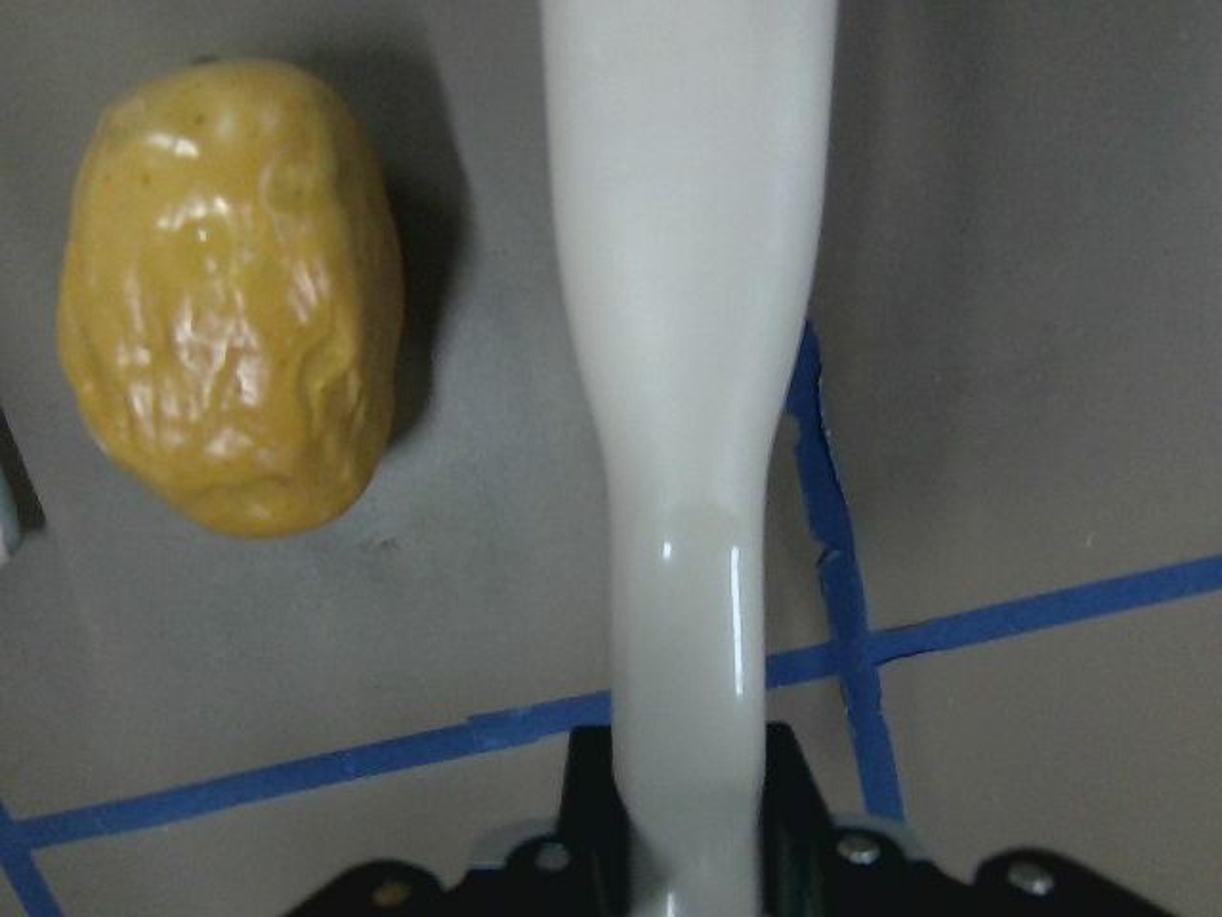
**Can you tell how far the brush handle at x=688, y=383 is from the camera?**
125 mm

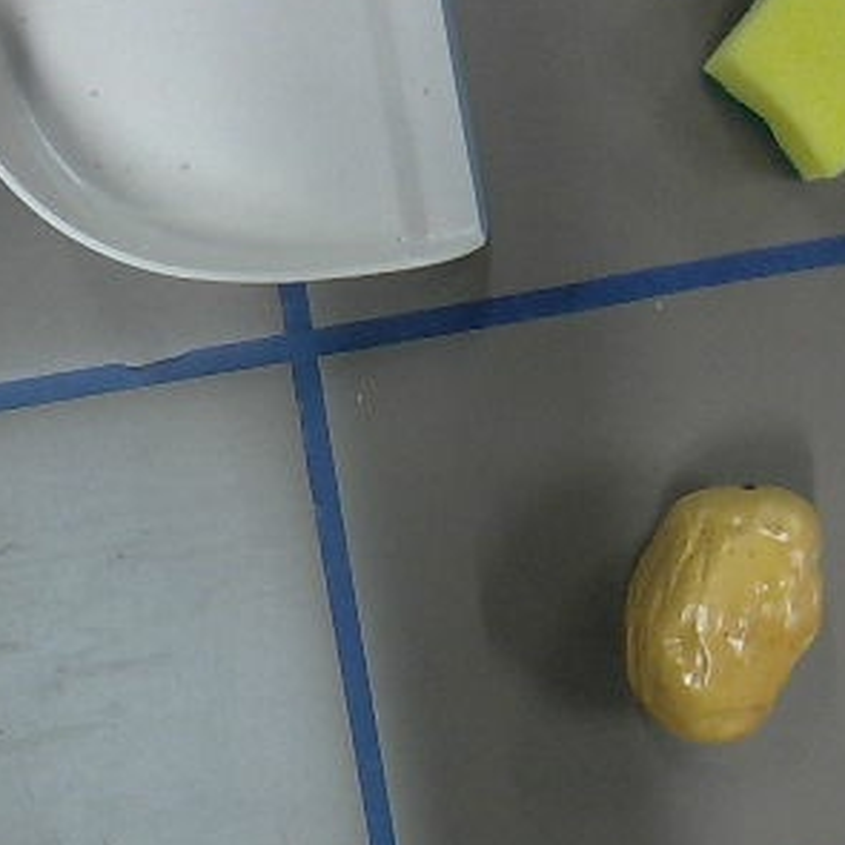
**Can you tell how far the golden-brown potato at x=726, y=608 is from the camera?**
442 mm

